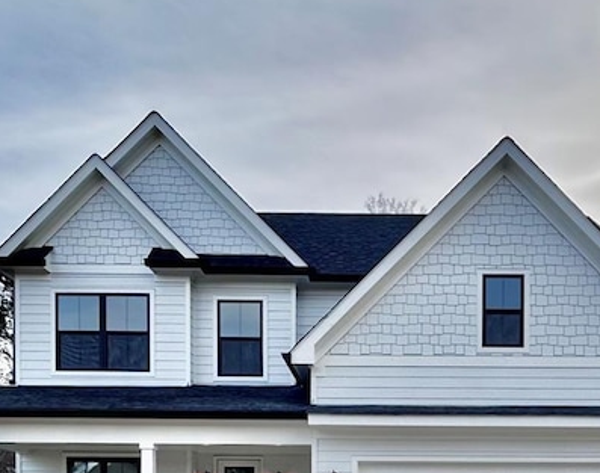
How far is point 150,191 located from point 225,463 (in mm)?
5557

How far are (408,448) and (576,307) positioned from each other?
3.55 meters

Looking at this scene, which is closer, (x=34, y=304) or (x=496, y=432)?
(x=496, y=432)

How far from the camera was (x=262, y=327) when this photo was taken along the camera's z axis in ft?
46.5

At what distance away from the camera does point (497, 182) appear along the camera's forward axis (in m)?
12.0

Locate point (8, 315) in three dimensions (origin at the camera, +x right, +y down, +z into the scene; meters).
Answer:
(-10.46, 2.84, 26.53)

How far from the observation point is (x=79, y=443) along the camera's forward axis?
1205 centimetres

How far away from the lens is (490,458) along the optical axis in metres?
11.3

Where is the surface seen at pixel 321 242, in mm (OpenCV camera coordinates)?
(467, 138, 15923)

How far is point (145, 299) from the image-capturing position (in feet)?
45.6

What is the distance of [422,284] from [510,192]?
2131 millimetres

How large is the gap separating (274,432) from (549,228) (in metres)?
5.64

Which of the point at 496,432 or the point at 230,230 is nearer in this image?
the point at 496,432

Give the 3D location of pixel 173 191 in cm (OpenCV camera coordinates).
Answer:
(-252, -89, 1471)

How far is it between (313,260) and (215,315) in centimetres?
235

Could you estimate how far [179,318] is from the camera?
544 inches

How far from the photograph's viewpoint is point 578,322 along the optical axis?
37.9 ft

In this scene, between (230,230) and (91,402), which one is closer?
(91,402)

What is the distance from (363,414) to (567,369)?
3419mm

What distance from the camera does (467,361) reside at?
11.6 m

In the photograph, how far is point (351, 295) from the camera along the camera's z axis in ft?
38.0
